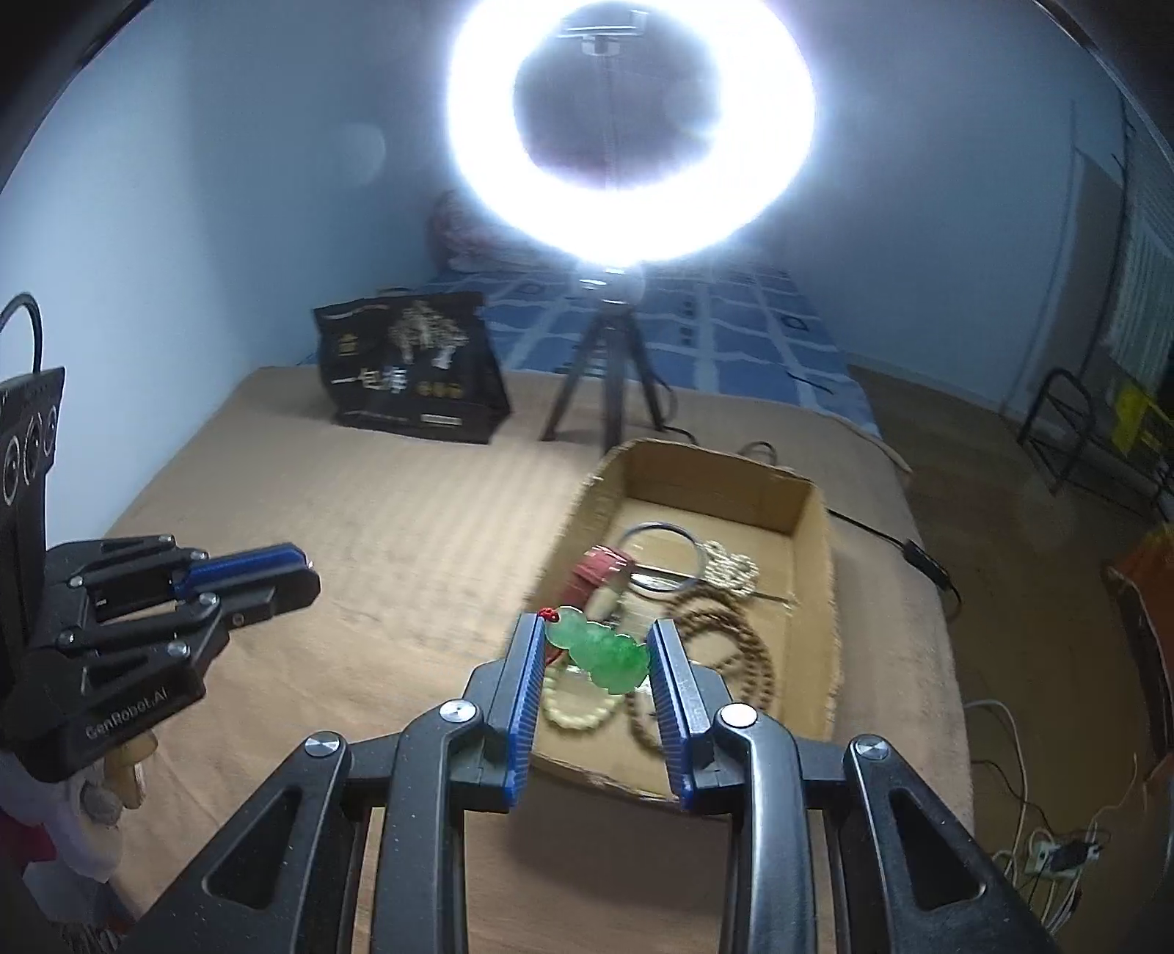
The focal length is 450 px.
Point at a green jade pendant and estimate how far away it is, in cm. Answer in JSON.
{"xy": [605, 654], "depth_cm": 12.2}
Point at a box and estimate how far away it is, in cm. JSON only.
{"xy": [768, 514], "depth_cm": 36.7}
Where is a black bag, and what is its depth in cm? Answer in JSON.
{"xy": [409, 365], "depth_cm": 44.8}
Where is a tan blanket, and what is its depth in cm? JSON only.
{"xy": [425, 541], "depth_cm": 36.9}
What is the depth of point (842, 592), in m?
0.331
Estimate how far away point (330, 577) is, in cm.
33.6
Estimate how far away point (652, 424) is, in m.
0.501
